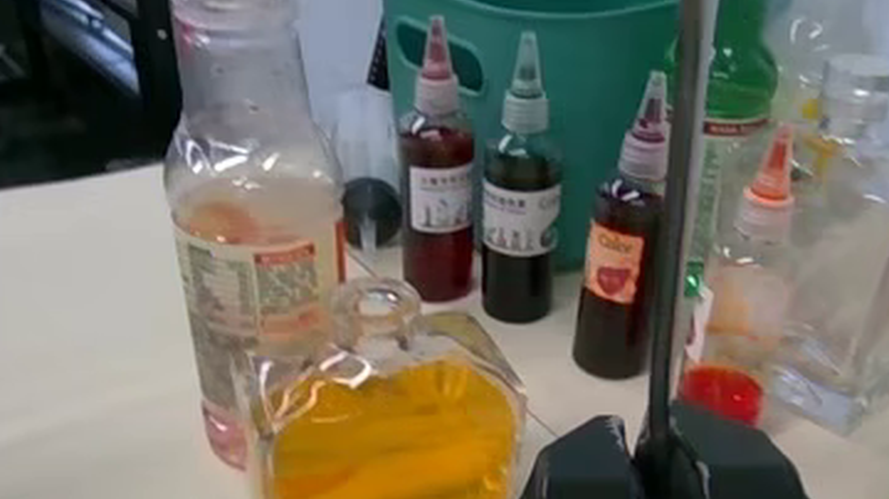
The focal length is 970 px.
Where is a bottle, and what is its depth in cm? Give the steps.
Position in the image: (253, 166)
Edges: (173, 217), (336, 190)
Size in the image = √((336 − 173)² + (217 − 190)²) = 165 px
Real size ≈ 6.0 cm
Distance = focal length × real size / size in the image = 970 × 6.0 / 165 = 35.3 cm
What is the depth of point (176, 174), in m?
0.352
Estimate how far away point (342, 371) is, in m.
0.324
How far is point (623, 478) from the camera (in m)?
0.077
